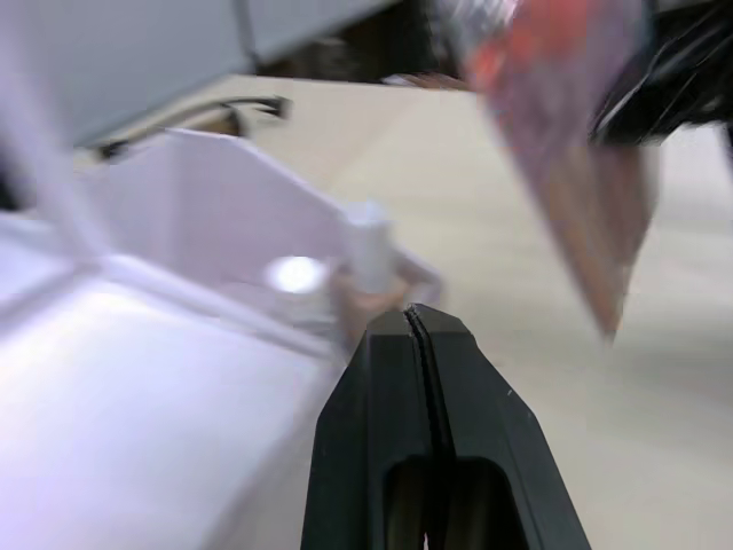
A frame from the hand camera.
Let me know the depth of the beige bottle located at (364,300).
about 9.6 in

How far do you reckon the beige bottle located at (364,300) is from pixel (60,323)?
about 5.5 in

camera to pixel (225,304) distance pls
about 6.9 in

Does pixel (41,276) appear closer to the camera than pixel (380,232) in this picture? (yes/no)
yes

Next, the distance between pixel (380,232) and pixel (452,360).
about 6.4 in

